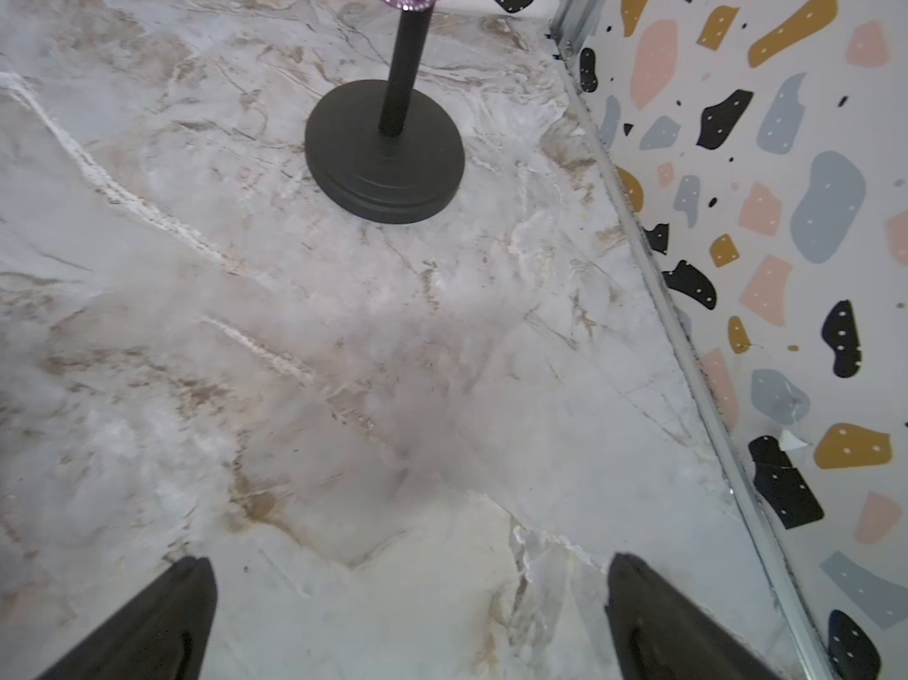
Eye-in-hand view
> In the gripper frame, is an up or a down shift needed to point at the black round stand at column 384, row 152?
up
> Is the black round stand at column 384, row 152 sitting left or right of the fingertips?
left
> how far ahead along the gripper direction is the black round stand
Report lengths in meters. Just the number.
0.234
